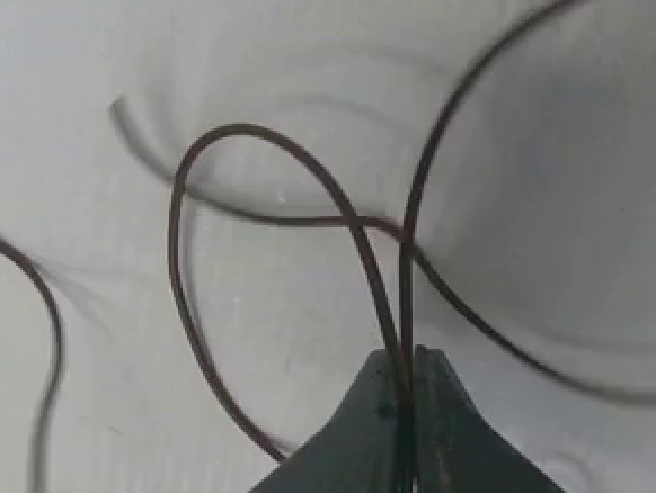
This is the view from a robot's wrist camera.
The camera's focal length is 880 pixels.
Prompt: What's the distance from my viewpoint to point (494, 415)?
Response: 158 mm.

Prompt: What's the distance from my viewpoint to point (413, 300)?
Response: 156 mm.

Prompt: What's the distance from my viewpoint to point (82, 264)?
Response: 177 mm.

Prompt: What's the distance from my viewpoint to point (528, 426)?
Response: 156 mm.

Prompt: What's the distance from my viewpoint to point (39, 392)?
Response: 192 mm.

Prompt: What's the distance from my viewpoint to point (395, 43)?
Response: 142 mm.

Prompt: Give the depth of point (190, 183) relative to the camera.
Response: 163 mm.

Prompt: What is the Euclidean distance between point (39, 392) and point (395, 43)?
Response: 108 mm.

